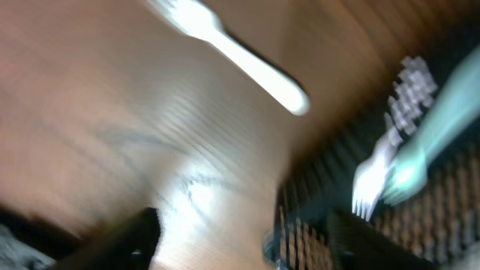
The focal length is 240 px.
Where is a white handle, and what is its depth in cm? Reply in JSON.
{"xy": [280, 86], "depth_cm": 23.2}
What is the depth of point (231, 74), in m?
0.231
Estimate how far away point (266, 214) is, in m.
0.285
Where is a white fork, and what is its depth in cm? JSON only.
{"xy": [193, 19], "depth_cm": 21.5}
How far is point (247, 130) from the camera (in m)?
0.250
